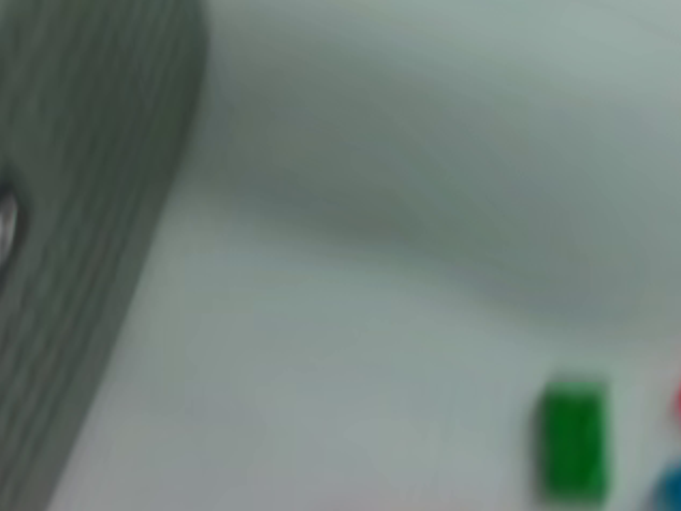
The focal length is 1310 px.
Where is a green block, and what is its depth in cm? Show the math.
Pixel: (574, 473)
Edges: (570, 380), (575, 502)
Span in pixels = sqrt((575 - 570)**2 + (502 - 380)**2) = 122 px
Real span ~ 3.1 cm
Depth = focal length * real span / span in pixels = 1310 * 3.1 / 122 = 33.3 cm
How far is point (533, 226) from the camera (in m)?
0.367
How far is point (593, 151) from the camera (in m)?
0.380
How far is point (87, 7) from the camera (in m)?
0.266
